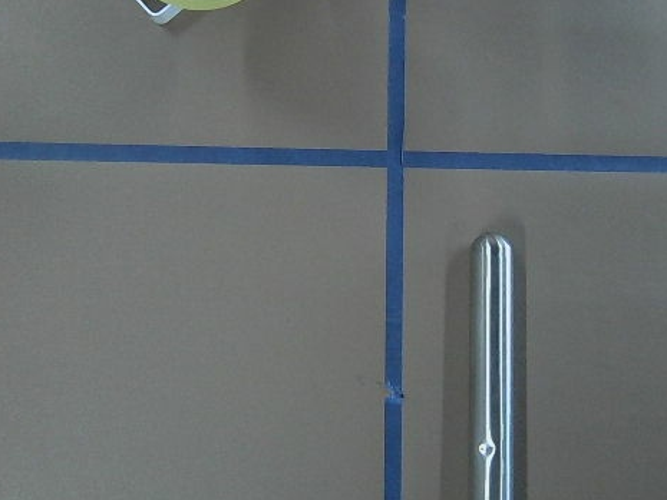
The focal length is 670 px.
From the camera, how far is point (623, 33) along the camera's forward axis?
386 mm

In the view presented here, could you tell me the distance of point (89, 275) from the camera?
0.381 metres

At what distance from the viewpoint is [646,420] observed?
385 mm

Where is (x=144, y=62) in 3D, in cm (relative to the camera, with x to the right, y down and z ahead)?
(-10.7, -10.6, 38.2)

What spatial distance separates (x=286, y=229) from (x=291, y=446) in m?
0.122

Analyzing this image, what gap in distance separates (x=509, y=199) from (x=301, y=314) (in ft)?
0.452

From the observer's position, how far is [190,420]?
1.251ft

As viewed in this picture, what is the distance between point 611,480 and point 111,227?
322 mm

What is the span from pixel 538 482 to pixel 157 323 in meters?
0.237

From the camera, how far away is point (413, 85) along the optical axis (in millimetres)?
384

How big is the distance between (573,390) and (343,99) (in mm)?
216

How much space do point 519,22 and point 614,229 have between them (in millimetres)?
135

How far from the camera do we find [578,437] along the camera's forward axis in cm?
38.4

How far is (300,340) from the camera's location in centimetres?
38.2

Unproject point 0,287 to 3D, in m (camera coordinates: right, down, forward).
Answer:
(-0.183, 0.020, 0.381)

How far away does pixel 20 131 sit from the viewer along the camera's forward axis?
0.381 metres

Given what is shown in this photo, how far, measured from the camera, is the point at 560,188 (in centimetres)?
38.5

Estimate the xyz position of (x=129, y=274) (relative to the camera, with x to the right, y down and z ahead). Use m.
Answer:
(-0.113, 0.013, 0.382)
